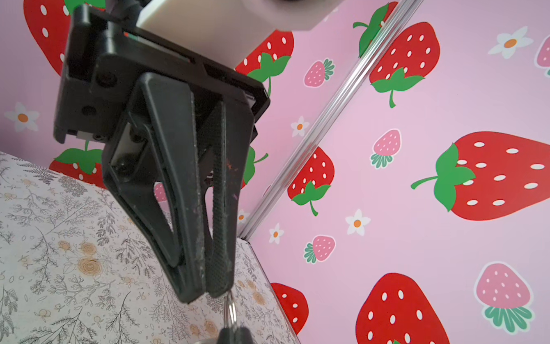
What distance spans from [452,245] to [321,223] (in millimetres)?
297

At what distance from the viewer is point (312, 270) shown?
2.438 ft

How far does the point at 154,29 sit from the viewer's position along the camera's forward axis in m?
0.119

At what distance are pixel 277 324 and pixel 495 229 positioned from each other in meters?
0.461

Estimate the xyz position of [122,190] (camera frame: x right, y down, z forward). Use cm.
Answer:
(-7.4, 0.9, 12.5)

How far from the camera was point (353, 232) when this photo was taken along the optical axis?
710 millimetres

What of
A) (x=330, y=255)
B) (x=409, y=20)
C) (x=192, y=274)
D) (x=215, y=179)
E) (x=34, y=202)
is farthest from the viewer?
(x=409, y=20)

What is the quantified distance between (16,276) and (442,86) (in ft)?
2.903

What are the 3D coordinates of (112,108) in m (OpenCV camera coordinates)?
(-0.079, -0.029, 0.126)

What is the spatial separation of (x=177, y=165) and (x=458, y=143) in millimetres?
676

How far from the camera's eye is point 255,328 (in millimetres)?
581

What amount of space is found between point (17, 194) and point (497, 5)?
41.10 inches

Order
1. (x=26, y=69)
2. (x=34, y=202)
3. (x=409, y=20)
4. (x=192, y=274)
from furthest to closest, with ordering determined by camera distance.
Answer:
1. (x=409, y=20)
2. (x=26, y=69)
3. (x=34, y=202)
4. (x=192, y=274)

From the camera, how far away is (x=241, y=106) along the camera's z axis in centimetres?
13.5

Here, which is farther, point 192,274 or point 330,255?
point 330,255

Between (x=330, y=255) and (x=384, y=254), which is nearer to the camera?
(x=384, y=254)

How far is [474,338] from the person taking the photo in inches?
19.38

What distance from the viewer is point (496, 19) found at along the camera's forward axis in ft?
2.245

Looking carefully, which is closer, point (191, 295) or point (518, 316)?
point (191, 295)

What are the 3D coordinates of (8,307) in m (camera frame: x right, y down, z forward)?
(-0.334, 0.159, 0.293)

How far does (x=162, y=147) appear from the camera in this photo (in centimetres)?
10.0

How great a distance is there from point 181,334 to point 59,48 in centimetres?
58.4

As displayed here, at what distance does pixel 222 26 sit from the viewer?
0.410 ft
